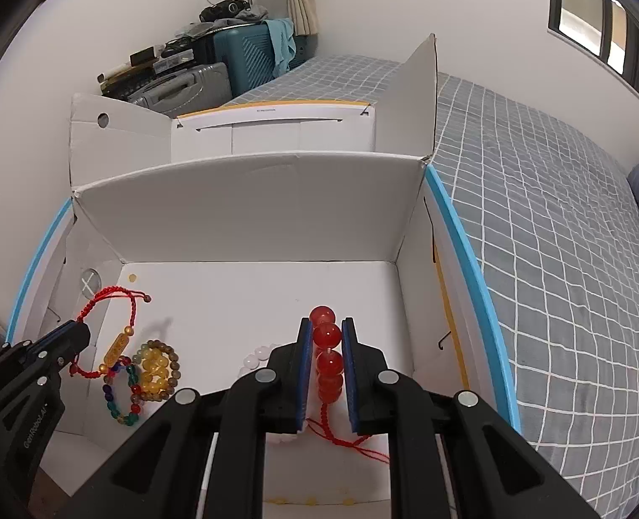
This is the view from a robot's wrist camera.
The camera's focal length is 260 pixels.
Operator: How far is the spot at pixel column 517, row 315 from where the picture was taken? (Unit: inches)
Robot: 8.3 in
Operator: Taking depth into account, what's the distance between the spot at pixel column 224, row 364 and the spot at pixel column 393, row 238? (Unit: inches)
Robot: 7.3 in
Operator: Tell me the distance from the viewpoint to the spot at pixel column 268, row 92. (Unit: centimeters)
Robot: 68.4 cm
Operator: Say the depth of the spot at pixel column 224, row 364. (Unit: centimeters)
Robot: 19.5 cm
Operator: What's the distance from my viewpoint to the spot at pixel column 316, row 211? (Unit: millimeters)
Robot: 206 mm
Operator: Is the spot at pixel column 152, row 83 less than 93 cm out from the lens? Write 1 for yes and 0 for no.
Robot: 1
